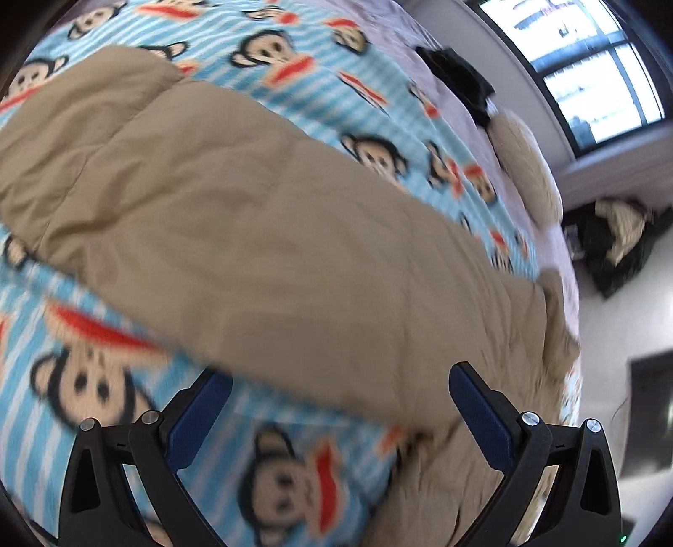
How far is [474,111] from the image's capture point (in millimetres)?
492

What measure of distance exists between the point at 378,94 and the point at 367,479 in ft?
1.02

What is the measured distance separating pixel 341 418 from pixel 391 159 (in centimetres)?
19.9

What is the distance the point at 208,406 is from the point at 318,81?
22.5cm

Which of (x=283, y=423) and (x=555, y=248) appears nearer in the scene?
(x=283, y=423)

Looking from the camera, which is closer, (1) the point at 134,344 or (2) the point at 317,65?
(1) the point at 134,344

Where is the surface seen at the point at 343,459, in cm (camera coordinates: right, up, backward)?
(0.2, -9.2, -11.8)

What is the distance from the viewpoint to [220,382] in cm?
9.0

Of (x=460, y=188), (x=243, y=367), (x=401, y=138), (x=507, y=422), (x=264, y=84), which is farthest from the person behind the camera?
(x=460, y=188)

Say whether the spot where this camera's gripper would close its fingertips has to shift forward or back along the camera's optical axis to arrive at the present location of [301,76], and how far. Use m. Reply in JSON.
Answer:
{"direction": "forward", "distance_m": 0.021}

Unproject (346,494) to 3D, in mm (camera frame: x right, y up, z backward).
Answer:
(4, -116, -112)

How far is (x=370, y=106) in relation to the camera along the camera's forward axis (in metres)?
0.19

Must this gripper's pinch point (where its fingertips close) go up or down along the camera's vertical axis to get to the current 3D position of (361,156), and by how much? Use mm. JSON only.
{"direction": "up", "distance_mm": 134}

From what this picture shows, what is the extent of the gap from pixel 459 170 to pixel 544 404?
1.250ft

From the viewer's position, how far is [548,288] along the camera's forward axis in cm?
30.2

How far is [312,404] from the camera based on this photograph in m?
0.12

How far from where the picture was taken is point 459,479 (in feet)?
0.47

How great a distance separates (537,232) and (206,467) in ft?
2.42

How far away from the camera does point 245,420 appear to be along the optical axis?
98mm

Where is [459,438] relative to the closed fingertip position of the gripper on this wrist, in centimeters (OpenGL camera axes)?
(9.1, -7.9, -2.7)

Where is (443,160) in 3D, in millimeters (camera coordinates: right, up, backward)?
(115, 140, -245)

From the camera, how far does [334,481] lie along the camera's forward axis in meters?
0.11

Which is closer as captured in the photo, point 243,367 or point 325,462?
point 243,367

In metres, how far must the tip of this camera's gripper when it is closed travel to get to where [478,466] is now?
0.16

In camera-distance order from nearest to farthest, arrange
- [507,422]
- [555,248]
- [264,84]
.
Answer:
[507,422] → [264,84] → [555,248]

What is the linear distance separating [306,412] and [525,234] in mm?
461

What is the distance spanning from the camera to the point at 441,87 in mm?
387
